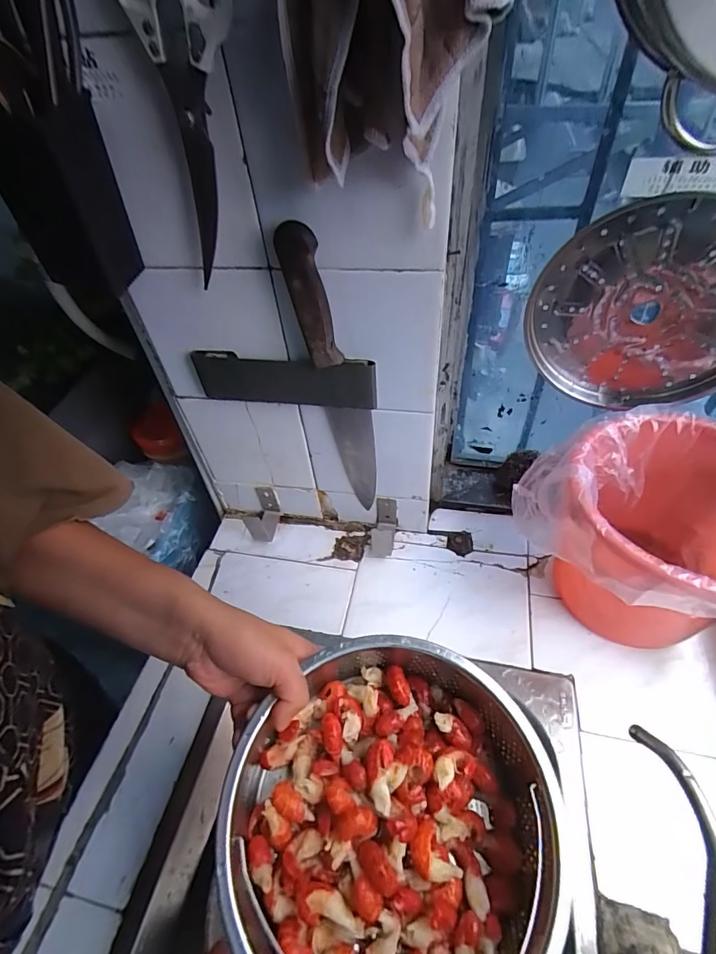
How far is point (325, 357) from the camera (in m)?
0.463
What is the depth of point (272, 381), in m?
0.473
